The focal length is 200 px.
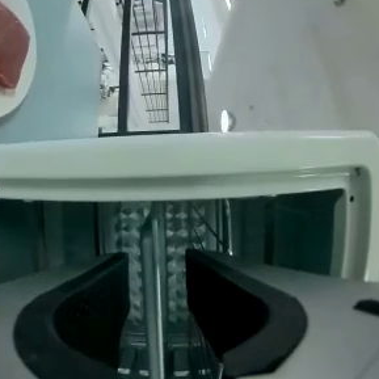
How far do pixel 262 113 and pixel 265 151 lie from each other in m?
4.69

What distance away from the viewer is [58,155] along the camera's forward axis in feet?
0.23

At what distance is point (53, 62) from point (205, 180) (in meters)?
0.26

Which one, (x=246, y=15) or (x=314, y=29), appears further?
(x=246, y=15)

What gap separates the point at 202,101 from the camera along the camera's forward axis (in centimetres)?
51.5

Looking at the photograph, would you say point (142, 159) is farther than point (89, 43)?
No

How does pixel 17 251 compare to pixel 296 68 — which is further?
pixel 296 68

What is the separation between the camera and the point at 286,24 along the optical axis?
2445mm

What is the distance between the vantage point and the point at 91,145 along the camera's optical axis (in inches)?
2.80

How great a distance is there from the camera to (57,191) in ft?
0.25

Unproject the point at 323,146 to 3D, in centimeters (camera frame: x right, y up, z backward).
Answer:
(6.1, 1.7, -8.2)

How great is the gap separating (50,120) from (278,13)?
3.80 m

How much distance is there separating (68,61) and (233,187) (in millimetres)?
310

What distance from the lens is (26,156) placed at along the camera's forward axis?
0.07 m

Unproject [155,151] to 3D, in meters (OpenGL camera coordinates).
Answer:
(-0.013, 0.014, -0.073)

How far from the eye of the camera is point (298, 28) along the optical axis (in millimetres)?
2398

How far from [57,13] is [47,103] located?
138 millimetres

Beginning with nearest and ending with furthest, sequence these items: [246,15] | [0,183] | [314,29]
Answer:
[0,183]
[314,29]
[246,15]

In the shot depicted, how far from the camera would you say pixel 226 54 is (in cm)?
357.5

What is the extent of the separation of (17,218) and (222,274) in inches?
5.68

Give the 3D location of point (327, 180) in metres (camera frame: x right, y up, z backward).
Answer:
(0.067, 0.002, -0.090)

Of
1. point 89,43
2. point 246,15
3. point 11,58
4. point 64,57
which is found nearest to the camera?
point 11,58

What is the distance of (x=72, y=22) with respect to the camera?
0.21m
